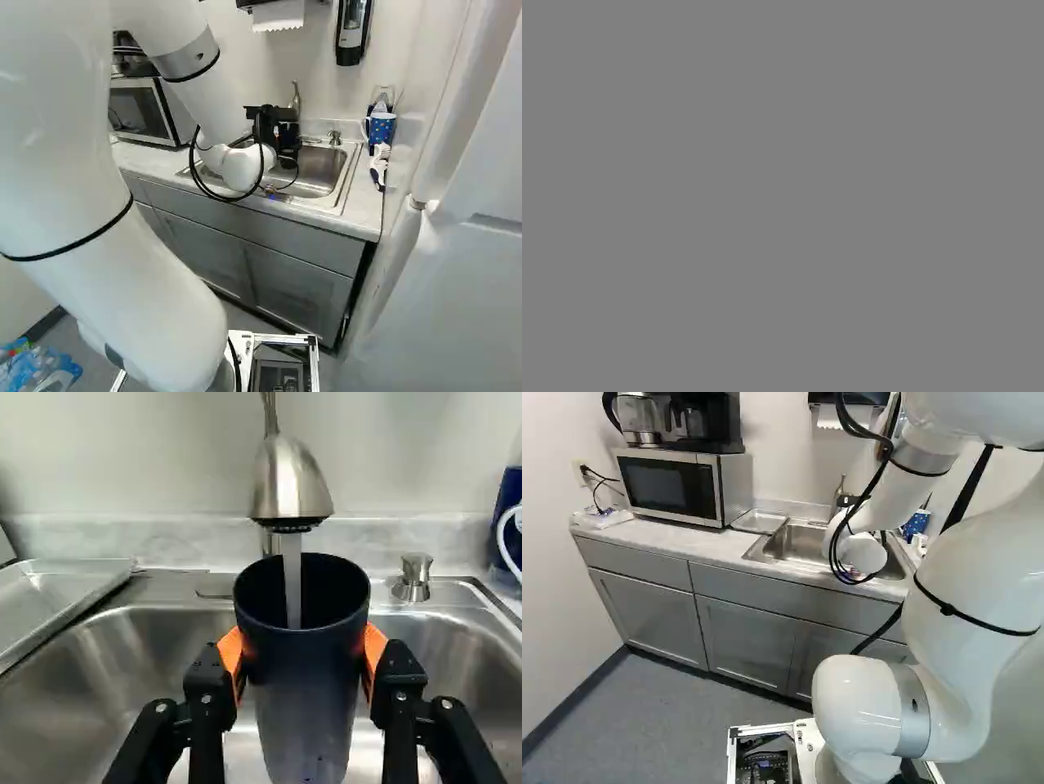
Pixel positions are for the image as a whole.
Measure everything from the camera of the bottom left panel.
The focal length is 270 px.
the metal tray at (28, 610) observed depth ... 41.6 centimeters
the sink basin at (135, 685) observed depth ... 43.5 centimeters
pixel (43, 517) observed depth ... 53.5 centimeters
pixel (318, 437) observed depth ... 39.3 centimeters
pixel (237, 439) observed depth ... 41.9 centimeters
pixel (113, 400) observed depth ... 42.9 centimeters
